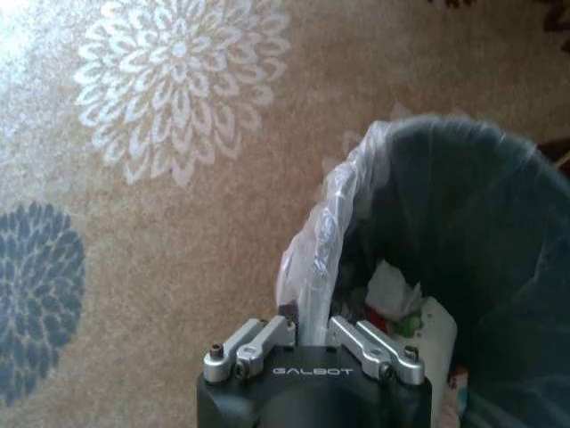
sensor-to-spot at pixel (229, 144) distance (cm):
63.3
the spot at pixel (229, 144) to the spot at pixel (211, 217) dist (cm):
13.1
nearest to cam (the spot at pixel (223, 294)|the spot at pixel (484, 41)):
spot at pixel (223, 294)
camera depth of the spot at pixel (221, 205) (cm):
59.4
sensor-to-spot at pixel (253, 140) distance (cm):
62.8
